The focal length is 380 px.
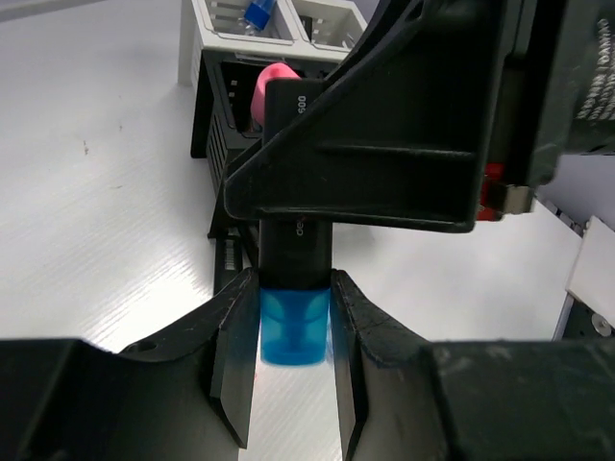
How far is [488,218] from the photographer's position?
136mm

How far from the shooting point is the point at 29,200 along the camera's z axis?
1.057 ft

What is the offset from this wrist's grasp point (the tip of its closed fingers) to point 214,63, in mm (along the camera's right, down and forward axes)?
(-70, -152, 145)

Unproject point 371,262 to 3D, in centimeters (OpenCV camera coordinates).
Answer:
(6.8, 3.0, 41.6)

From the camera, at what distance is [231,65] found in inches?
11.96

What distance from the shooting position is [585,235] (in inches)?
22.60

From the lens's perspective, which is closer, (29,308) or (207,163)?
(29,308)

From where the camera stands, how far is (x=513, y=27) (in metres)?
0.103

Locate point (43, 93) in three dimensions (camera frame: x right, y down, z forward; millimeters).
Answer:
(-271, -145, 378)

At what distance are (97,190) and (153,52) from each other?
8.49 inches

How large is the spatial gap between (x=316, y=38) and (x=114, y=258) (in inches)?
12.63

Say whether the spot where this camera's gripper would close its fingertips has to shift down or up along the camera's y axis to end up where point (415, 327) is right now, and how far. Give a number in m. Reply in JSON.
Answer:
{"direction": "down", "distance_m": 0.080}

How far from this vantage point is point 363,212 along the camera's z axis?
12.0cm

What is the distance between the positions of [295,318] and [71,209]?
31.9 centimetres

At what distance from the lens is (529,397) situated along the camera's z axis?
3.2cm

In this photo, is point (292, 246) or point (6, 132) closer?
point (292, 246)

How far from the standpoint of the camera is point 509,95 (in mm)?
116

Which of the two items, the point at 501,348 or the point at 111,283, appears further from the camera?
the point at 111,283

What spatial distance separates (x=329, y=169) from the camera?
0.122m

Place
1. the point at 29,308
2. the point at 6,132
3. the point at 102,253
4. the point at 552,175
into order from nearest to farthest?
the point at 552,175, the point at 29,308, the point at 102,253, the point at 6,132

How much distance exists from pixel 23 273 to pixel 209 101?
20.7 cm

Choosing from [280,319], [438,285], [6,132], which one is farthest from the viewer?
[438,285]

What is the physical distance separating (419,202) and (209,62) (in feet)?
0.809

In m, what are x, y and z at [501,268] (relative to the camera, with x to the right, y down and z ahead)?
(0.246, 0.042, 0.482)

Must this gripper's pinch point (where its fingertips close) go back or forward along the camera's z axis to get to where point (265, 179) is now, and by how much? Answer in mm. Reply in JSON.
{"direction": "back", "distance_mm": 24}

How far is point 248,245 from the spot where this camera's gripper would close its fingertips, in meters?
0.218

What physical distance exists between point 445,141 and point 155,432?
4.10 inches
